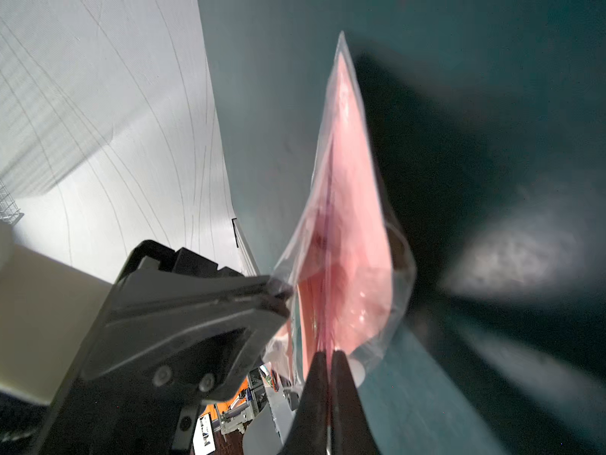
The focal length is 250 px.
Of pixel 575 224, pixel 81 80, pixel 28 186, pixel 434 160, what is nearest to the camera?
pixel 575 224

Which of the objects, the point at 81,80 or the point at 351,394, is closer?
the point at 351,394

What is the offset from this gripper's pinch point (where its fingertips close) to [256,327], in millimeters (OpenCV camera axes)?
(-27, -10, 13)

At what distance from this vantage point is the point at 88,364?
0.342 ft

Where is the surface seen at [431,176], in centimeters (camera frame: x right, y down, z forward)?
(3.9, -1.4, 7.4)

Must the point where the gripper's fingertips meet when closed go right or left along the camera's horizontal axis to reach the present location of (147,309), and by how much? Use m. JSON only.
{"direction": "left", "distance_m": 0.070}

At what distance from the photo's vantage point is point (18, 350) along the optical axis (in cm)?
11.0

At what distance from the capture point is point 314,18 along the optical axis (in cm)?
11.4

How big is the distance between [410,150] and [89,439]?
6.04 inches

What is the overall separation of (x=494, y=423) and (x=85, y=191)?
675 mm

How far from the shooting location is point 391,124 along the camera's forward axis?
3.32 inches

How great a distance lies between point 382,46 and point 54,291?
168 mm

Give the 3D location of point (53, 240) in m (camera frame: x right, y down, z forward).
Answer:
(-0.502, 0.023, 0.554)

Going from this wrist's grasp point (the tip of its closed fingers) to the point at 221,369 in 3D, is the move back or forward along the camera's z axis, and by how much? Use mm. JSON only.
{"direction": "forward", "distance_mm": 36}

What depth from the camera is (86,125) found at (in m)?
0.481

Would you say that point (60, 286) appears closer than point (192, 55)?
Yes

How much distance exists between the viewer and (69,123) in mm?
472

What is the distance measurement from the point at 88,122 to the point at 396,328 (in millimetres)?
603

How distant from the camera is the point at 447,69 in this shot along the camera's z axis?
0.205 feet

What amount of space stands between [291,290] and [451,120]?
7.5 cm

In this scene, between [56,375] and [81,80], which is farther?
[81,80]

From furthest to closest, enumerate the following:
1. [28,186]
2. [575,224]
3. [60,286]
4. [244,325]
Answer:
[28,186]
[60,286]
[244,325]
[575,224]

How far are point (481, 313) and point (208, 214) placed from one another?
647 mm

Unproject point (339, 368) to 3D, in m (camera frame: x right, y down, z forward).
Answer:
(0.012, 0.042, 0.082)

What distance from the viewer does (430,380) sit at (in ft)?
0.302

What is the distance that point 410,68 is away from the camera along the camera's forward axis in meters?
0.073

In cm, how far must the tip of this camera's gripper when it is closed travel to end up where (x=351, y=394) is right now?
2.5
